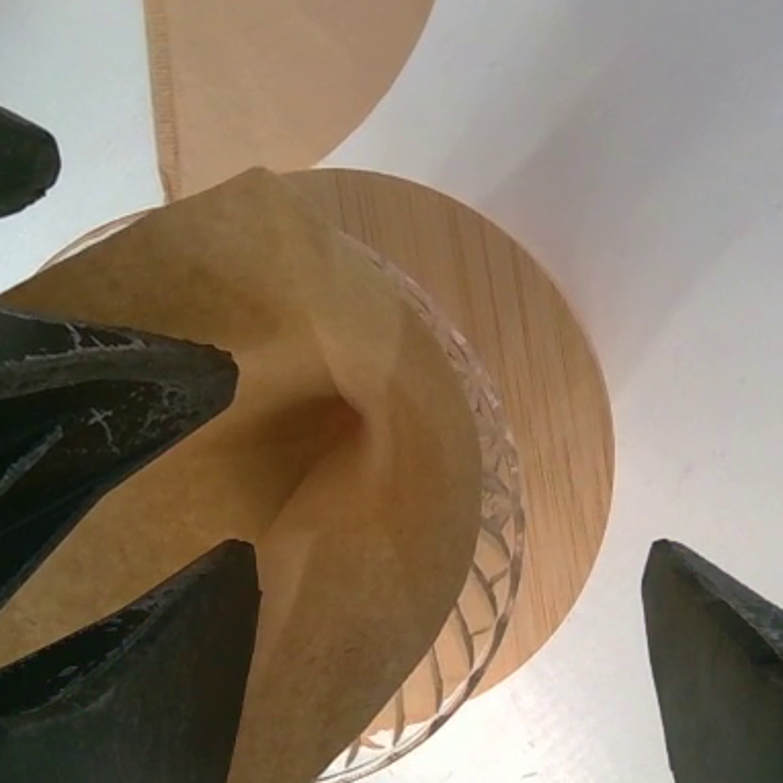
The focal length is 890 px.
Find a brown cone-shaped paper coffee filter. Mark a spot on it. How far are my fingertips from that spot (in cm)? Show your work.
Where the fingertips would meet: at (450, 556), depth ≈ 14.9 cm
Brown cone-shaped paper coffee filter: at (281, 39), depth ≈ 31.5 cm
Ahead = object depth - fingertip depth = 31.5 - 14.9 = 16.6 cm
Right of the fingertips ≈ -6.2 cm
Down from the fingertips ≈ -16.6 cm
Total distance = √(ahead² + right² + down²) = √(16.6² + (-6.2)² + (-16.6)²) = 24.3 cm
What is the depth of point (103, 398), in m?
0.121
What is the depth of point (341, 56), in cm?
31.3
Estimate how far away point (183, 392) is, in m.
0.136
